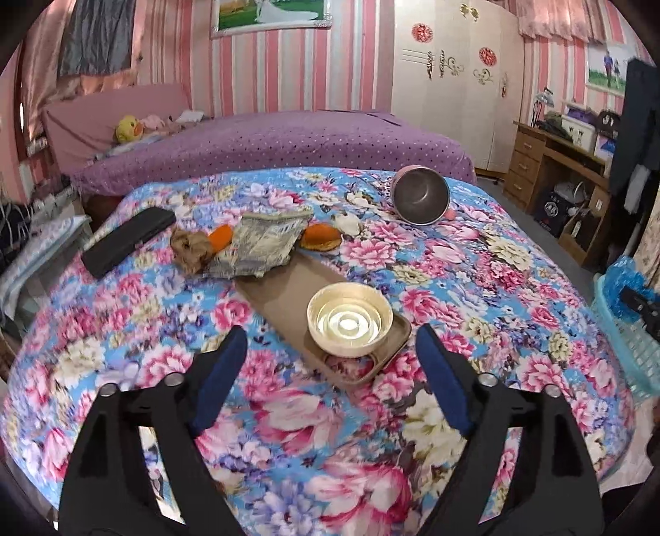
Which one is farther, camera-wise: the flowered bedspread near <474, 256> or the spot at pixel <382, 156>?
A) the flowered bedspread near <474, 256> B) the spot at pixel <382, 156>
B)

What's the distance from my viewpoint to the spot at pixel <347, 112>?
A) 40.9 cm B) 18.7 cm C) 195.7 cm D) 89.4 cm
C)

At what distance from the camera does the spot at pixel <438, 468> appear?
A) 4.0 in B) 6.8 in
A)

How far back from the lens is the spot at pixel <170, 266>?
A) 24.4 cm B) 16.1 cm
A)

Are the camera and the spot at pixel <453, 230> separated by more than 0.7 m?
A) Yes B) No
B)

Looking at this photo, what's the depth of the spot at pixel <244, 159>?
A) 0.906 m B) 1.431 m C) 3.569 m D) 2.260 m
A)

